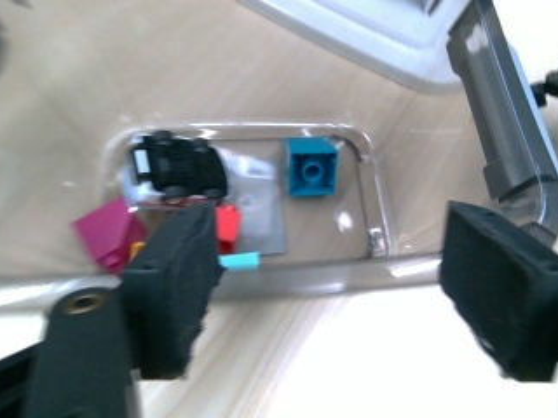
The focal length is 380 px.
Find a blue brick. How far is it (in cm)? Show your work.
Location: (313, 152)
Opposite edges: (312, 138), (312, 195)
Apparent size = 195 - 138 = 57 px
Real size ≈ 3.9 cm
Depth = focal length × real size / apparent size = 380 × 3.9 / 57 = 26.0 cm
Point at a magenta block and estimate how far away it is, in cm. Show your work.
Location: (108, 229)
Opposite edges: (90, 252), (135, 217)
Apparent size = √((135 - 90)² + (252 - 217)²) = 57 px
Real size ≈ 3.1 cm
Depth = focal length × real size / apparent size = 380 × 3.1 / 57 = 20.7 cm
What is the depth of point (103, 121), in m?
0.278
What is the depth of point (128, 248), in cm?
21.8
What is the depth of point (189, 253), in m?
0.080
